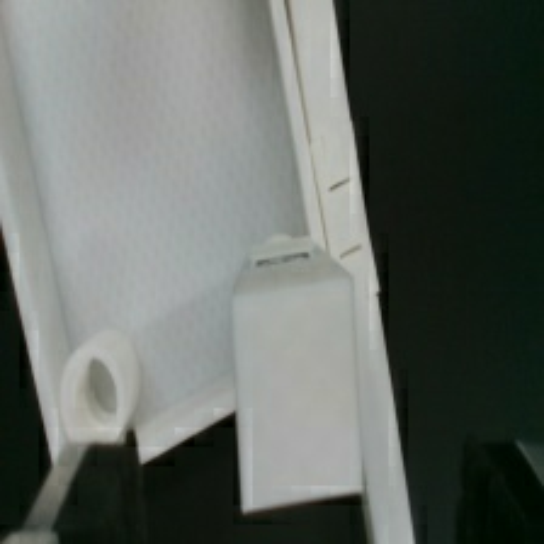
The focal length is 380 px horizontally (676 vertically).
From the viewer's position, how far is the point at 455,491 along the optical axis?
0.233 meters

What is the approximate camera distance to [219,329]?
8.78 inches

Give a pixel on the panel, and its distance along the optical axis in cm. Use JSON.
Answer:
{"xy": [146, 219], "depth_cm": 21.7}

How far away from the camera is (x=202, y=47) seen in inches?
8.36

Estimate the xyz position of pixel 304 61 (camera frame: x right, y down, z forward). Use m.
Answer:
(0.014, -0.057, 0.190)

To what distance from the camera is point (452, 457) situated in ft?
0.761

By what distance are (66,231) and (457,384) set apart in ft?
0.759

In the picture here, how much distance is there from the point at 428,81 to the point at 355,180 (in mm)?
64

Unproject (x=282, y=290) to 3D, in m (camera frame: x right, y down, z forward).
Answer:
(0.002, 0.003, 0.094)

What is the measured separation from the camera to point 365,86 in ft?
0.713

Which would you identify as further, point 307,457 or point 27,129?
point 27,129

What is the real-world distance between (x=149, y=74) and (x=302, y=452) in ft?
0.537

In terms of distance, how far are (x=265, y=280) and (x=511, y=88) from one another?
187 mm

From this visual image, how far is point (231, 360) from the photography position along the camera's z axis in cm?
22.4

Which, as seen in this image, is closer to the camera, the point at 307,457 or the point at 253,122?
the point at 307,457

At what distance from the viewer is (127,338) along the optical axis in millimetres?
220

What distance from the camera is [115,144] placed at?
0.701 feet

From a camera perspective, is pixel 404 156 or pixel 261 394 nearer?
pixel 261 394
